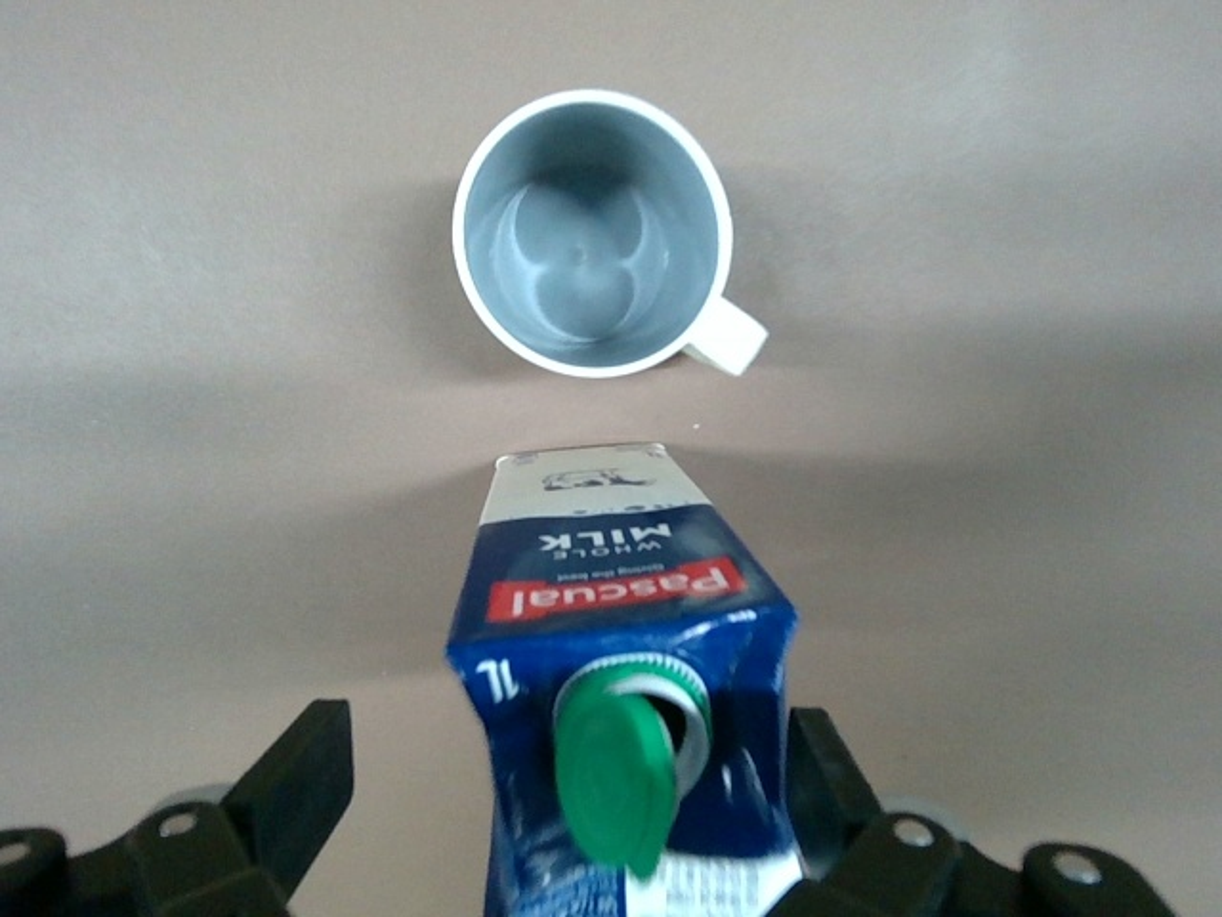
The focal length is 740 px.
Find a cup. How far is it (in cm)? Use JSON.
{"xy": [592, 209], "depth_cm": 30.4}
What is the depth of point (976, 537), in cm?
35.1
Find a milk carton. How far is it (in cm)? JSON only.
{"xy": [621, 635], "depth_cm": 14.2}
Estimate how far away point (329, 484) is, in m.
0.32
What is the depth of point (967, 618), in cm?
36.0
